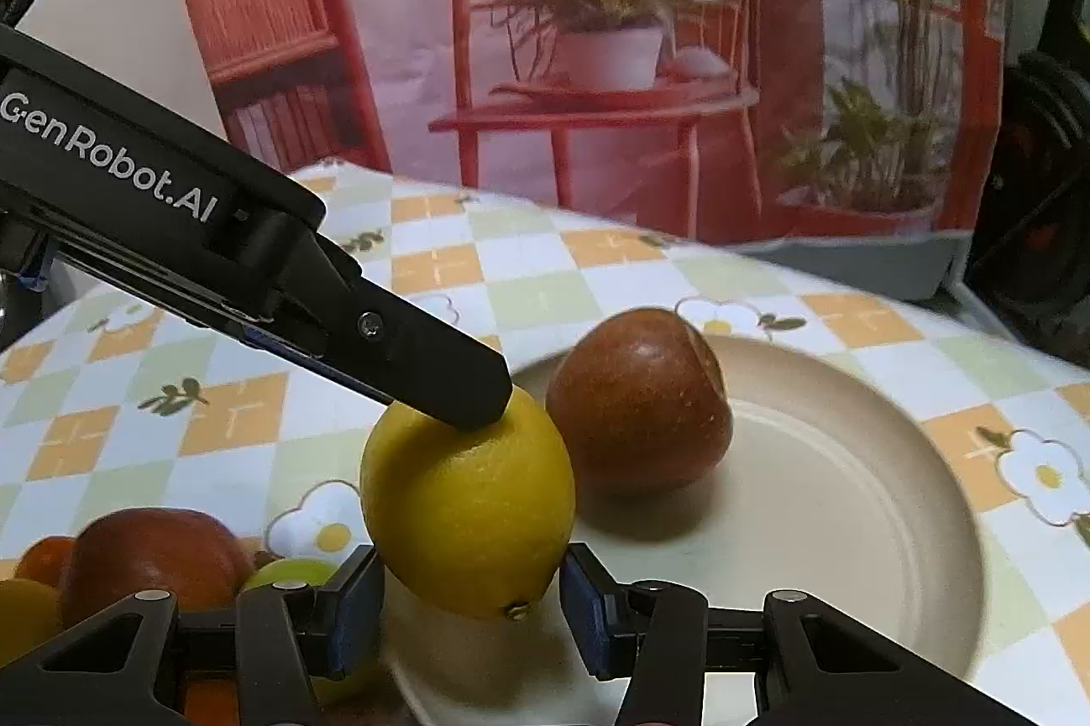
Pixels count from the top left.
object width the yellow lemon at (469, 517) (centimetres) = 4.6
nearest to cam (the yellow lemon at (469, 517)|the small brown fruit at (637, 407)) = yellow lemon
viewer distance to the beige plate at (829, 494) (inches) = 7.7
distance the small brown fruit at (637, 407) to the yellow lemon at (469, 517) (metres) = 0.082
